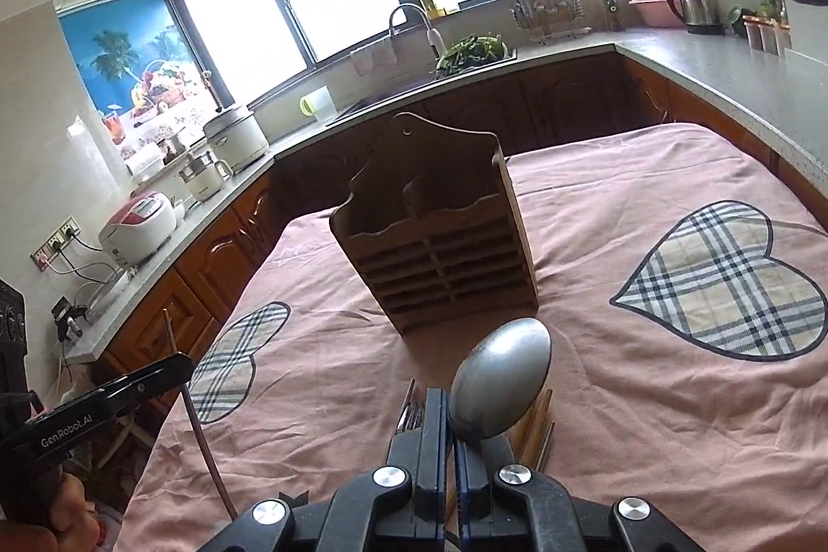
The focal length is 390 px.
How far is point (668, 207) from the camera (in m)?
0.37
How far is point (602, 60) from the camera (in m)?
1.04
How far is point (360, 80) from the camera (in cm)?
171.9
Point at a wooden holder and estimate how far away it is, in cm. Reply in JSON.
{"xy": [430, 226], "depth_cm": 30.0}
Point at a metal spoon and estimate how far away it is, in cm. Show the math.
Location: (500, 377)
Edge pixels: (457, 436), (541, 323)
Size in pixels = √((541 − 457)² + (436 − 323)²) = 141 px
Real size ≈ 3.7 cm
Depth = focal length × real size ÷ size in pixels = 390 × 3.7 ÷ 141 = 10.2 cm
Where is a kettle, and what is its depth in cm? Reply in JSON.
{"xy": [707, 21], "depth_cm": 82.7}
